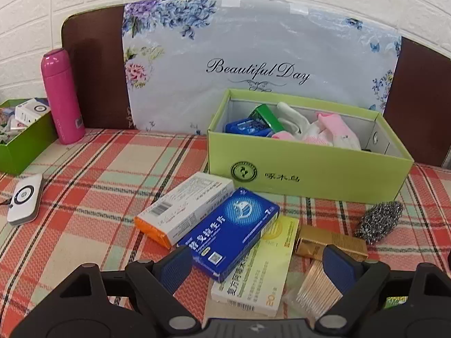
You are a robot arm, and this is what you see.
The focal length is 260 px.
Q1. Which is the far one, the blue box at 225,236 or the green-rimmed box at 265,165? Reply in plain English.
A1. Of the blue box at 225,236 and the green-rimmed box at 265,165, the more remote from the camera is the green-rimmed box.

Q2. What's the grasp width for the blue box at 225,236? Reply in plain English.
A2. The width across the blue box at 225,236 works out to 58 mm.

